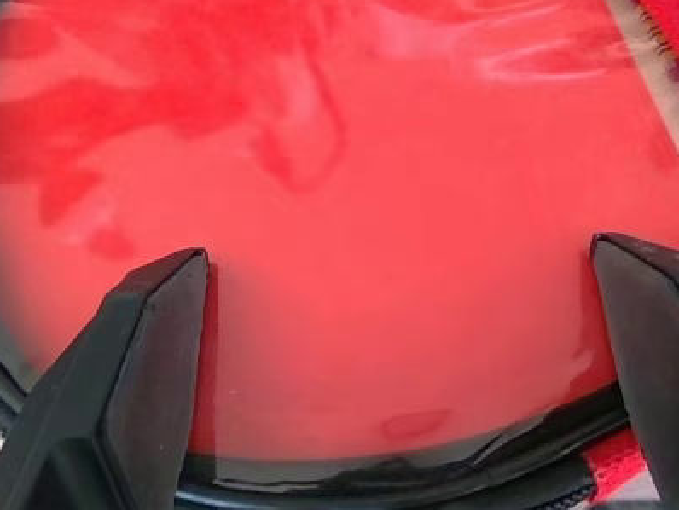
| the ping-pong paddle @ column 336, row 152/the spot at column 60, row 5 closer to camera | the ping-pong paddle @ column 336, row 152 |
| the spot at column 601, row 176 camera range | 13.4 centimetres |
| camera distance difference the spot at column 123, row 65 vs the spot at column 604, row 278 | 4.1 centimetres |
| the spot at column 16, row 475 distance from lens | 7.2 centimetres |
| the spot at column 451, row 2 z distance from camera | 15.7 centimetres |
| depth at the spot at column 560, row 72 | 14.6 centimetres |
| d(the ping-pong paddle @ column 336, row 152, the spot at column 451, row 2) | 5.0 centimetres |
